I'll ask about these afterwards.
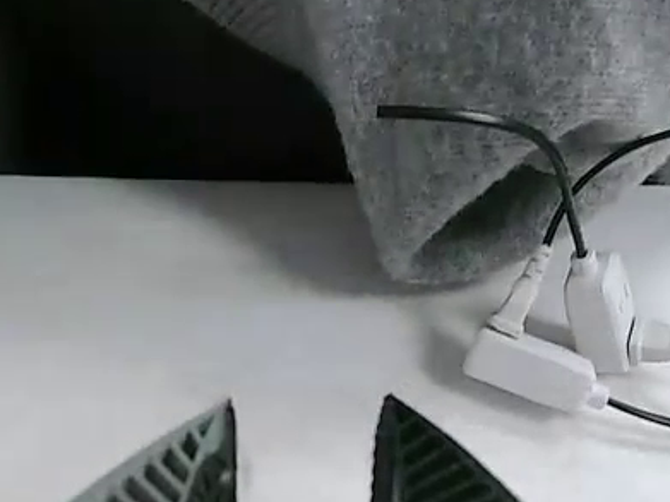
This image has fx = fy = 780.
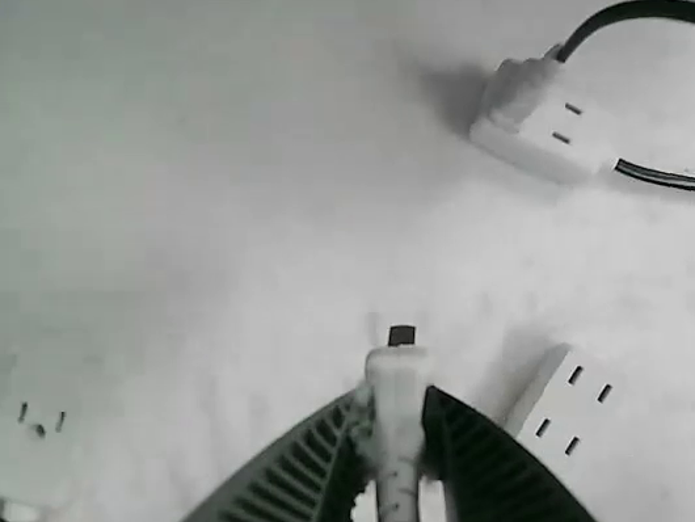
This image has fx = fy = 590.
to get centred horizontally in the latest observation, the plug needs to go left.
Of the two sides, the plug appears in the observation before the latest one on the right.
